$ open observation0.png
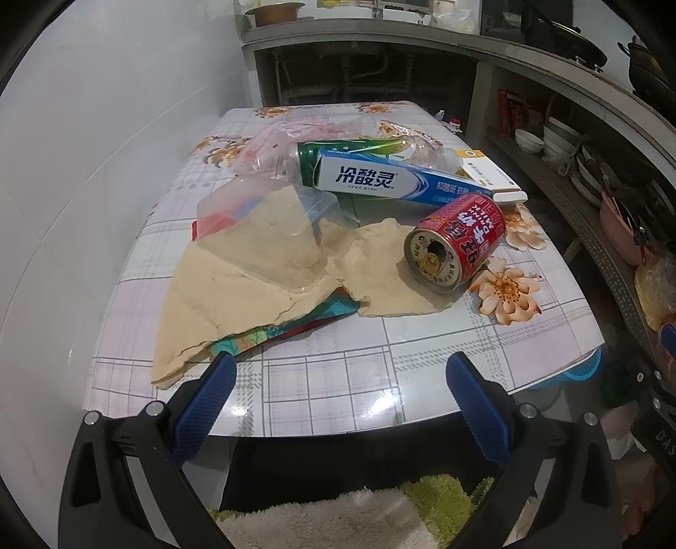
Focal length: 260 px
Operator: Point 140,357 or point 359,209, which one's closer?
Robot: point 140,357
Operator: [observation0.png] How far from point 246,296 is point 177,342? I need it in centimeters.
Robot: 7.3 cm
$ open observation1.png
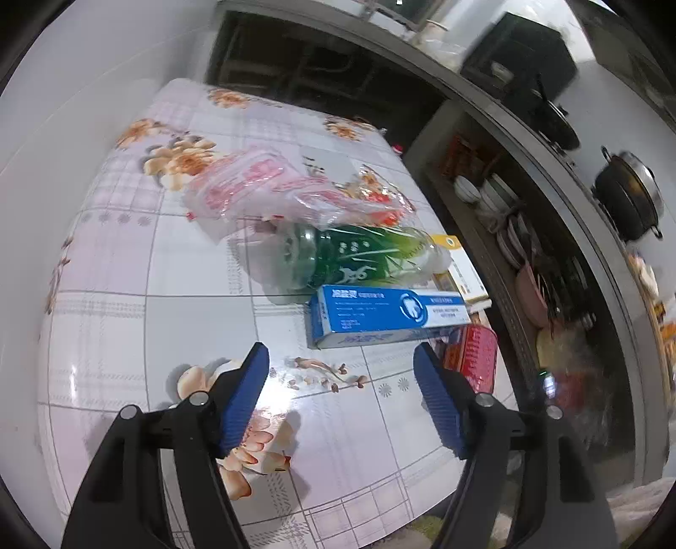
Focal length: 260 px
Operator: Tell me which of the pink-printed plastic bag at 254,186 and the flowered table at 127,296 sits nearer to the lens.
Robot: the flowered table
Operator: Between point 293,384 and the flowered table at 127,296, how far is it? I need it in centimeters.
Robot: 16.2 cm
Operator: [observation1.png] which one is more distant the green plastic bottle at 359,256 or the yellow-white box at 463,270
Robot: the yellow-white box
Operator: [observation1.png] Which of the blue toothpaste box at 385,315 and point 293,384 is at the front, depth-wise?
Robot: point 293,384
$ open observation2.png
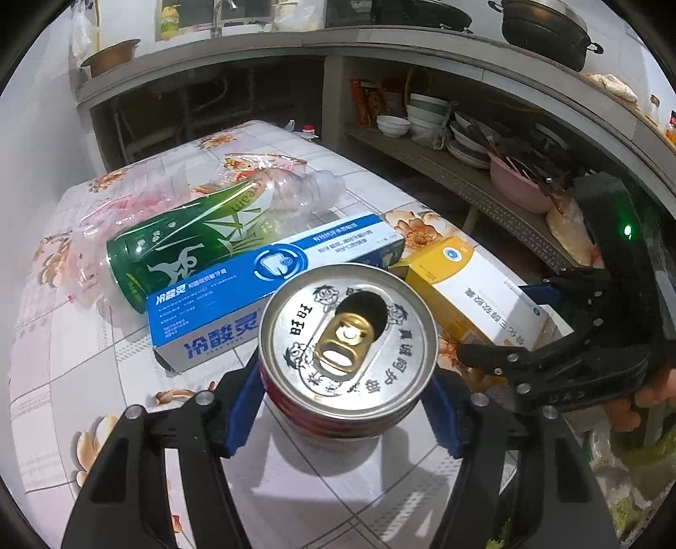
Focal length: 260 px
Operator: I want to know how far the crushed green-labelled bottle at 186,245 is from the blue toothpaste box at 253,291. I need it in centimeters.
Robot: 6.2 cm
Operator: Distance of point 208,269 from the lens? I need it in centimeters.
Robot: 16.6 cm
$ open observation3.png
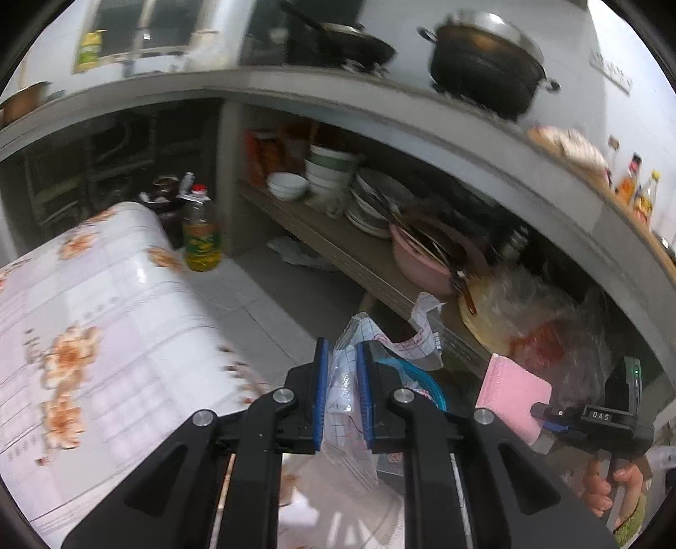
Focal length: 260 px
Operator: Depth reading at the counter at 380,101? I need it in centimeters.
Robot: 34.0 cm
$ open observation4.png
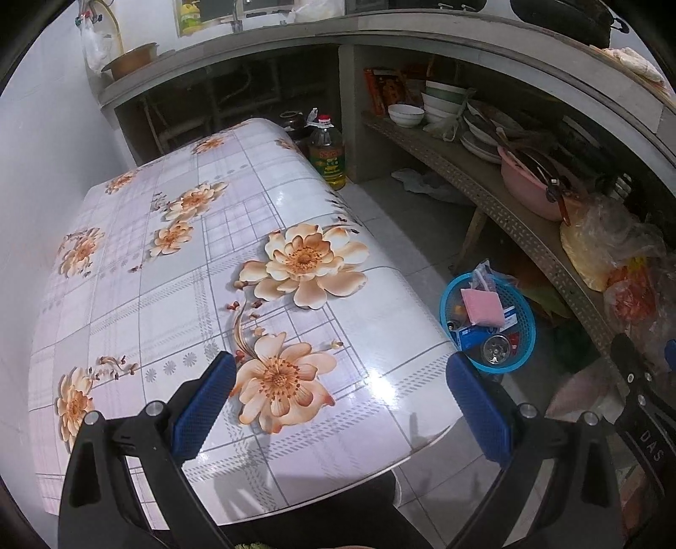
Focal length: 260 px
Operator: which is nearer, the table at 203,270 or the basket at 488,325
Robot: the table
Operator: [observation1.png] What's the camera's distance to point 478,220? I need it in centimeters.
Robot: 86.7 cm
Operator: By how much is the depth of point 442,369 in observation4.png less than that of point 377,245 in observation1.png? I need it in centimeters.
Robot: 5.1 cm
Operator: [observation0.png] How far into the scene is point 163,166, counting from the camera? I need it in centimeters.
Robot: 35.9 cm
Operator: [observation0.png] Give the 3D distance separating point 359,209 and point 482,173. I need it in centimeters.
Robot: 18.2 cm
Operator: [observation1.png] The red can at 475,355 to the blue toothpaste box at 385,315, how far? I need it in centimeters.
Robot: 10.7 cm
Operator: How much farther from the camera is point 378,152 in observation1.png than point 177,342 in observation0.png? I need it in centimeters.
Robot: 34.7 cm
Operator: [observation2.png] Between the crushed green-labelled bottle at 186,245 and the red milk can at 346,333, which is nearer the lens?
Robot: the red milk can
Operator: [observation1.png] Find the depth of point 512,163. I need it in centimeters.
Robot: 100.3 cm
